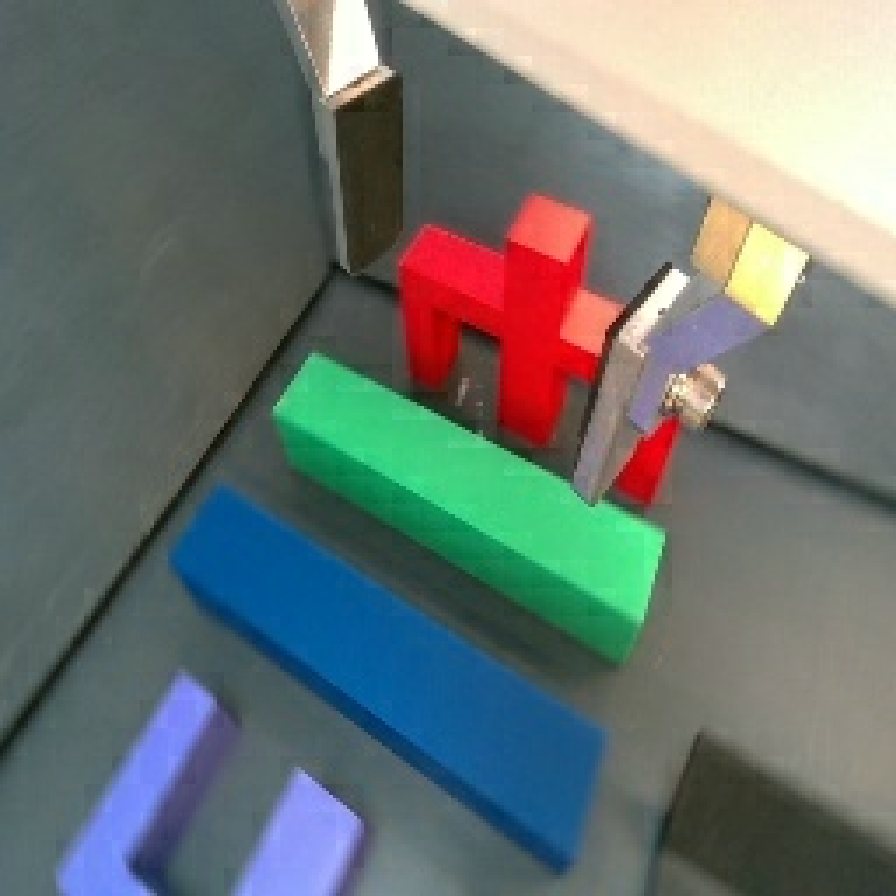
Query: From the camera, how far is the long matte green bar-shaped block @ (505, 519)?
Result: 25.5 centimetres
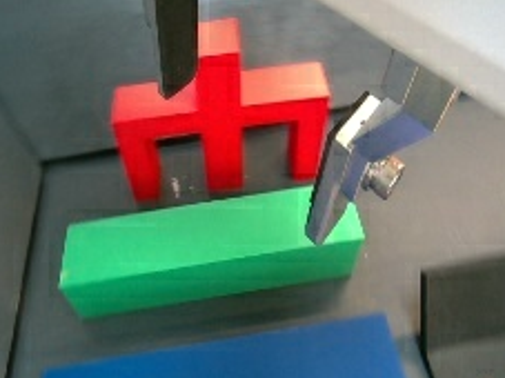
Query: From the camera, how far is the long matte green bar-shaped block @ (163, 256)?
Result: 22.8 centimetres
